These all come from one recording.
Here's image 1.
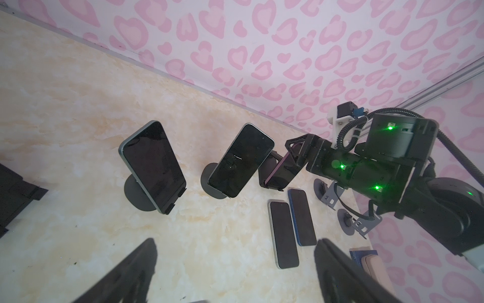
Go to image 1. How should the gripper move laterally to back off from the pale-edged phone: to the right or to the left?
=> right
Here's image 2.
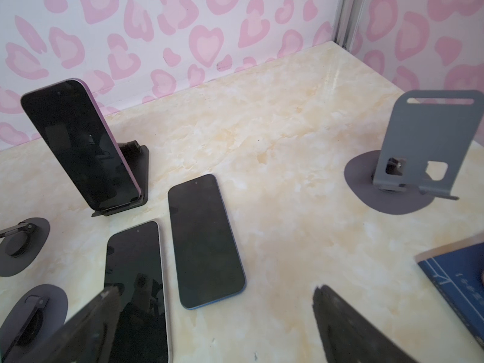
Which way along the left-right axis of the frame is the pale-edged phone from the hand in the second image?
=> left
